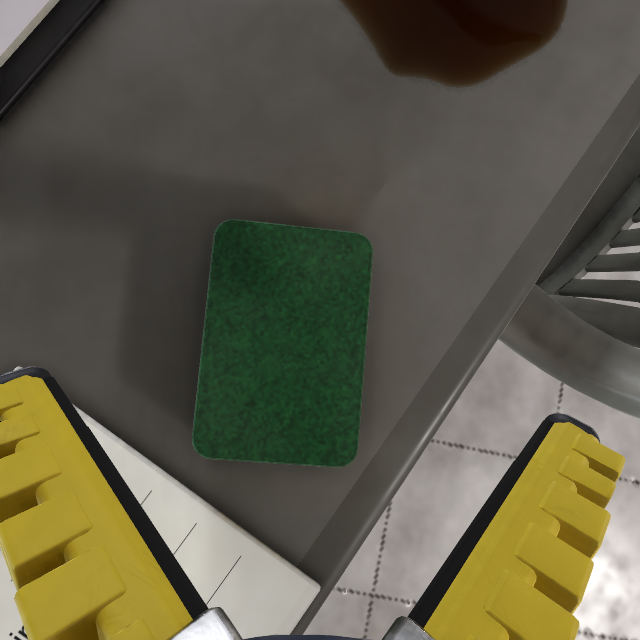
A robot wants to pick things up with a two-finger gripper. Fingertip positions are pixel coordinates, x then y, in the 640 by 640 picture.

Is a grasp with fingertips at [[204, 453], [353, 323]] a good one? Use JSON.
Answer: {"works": false, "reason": "finger_hits_object"}

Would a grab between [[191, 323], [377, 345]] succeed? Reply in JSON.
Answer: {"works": true}

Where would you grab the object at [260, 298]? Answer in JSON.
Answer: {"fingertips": [[184, 334], [381, 351]]}

